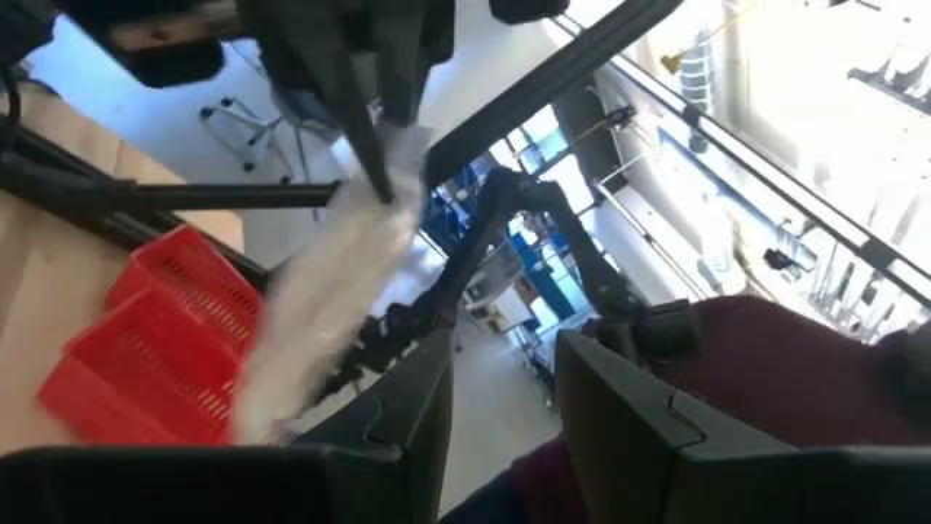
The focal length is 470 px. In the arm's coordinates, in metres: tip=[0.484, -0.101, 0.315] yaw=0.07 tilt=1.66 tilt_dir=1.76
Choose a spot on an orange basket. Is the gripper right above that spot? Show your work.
Orange basket: at (137, 386)
Spot straight below the gripper: below the image
Error right in the image ≈ -0.073 m
Error up in the image ≈ 0.264 m
Image right, in the arm's axes = (cos(yaw), sin(yaw)) = (cos(0.07), sin(0.07)) = (0.998, 0.070)
Image up, in the arm's axes = (-sin(yaw), cos(yaw)) = (-0.070, 0.998)
Move = error right × image right + error up × image up = -0.073 × (0.998, 0.070) + 0.264 × (-0.070, 0.998) = (-0.091, 0.258) m
Target = tip + move = (0.484, -0.101) + (-0.091, 0.258) = (0.393, 0.157) m
Length of the move = √((-0.091)² + 0.258²) = 0.274 m
Lined up (within 0.02 m)? 0.274 ≥ 0.02, so no
